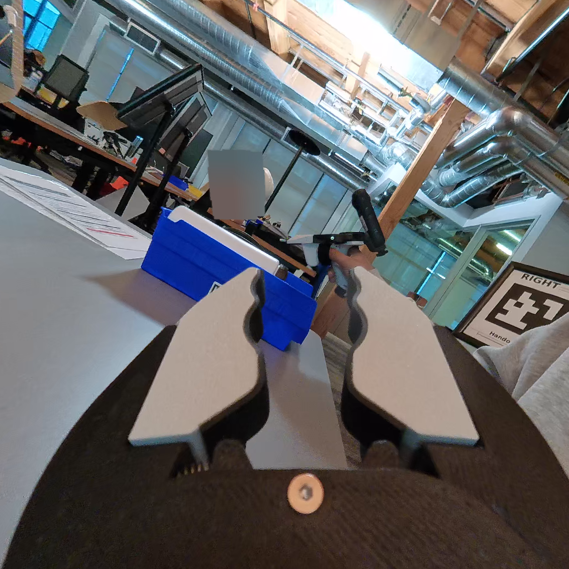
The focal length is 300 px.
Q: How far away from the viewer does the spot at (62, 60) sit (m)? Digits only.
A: 2.83
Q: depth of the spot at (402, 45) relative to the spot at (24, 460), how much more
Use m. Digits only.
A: 2.09
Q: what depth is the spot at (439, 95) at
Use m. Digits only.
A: 2.68
